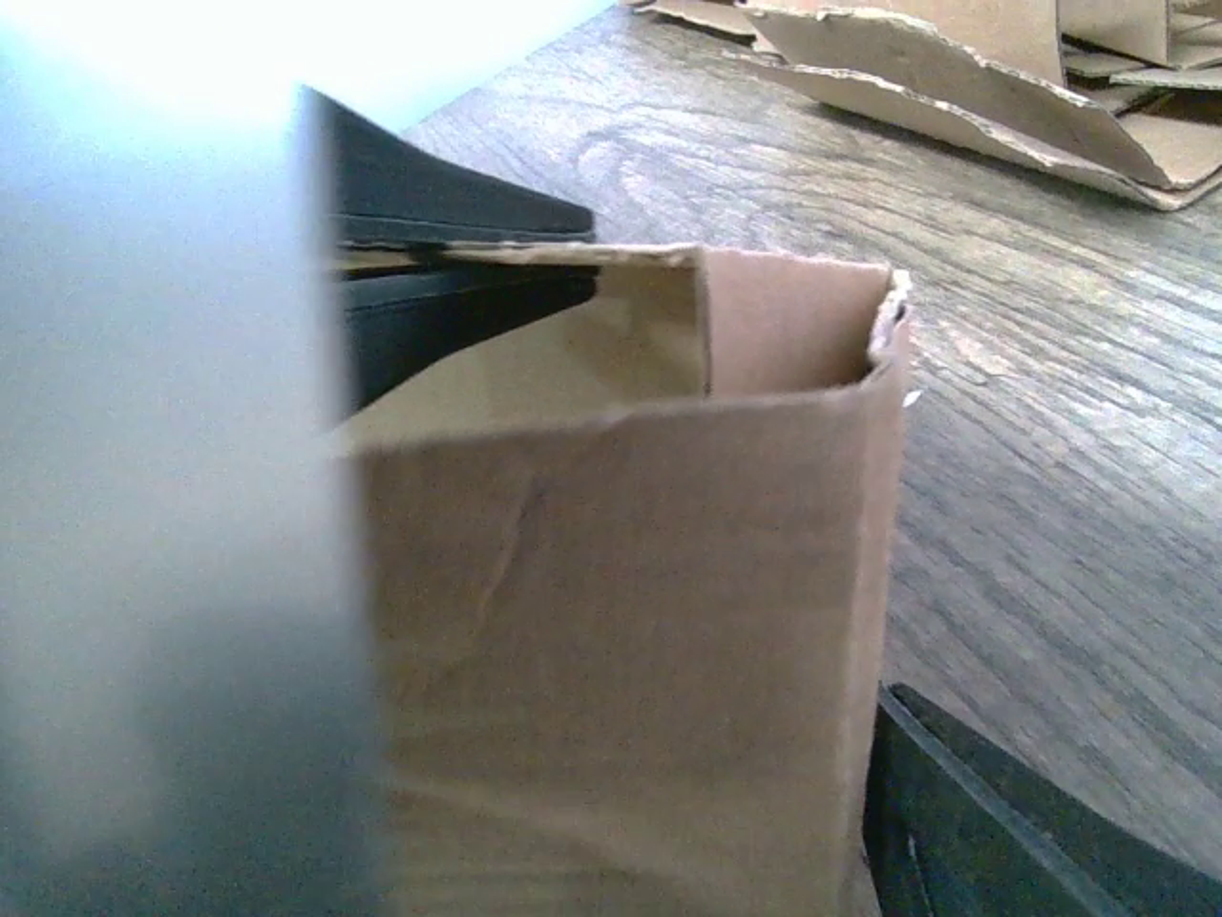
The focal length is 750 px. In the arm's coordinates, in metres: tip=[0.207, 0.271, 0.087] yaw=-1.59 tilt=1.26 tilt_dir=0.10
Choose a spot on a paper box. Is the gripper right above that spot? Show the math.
Paper box: at (631, 497)
Going straight down, the gripper lands at: (619, 727)
Gap right in the picture ~ 0.017 m
Gap up in the picture ~ -0.003 m
Picture right, in the arm's axes = (cos(yaw), sin(yaw)) = (cos(-1.59), sin(-1.59)) = (-0.019, -1.000)
Picture up, in the arm's axes = (-sin(yaw), cos(yaw)) = (1.000, -0.019)
Move = gap right * picture right + gap up * picture up = 0.017 * (-0.019, -1.000) + (-0.003) * (1.000, -0.019) = (-0.003, -0.017) m
New position = tip + move = (0.207, 0.271) + (-0.003, -0.017) = (0.204, 0.254) m
Length of the move = sqrt((-0.003)**2 + (-0.017)**2) = 0.017 m
Lined up (within 0.02 m)? 0.017 < 0.02, so yes
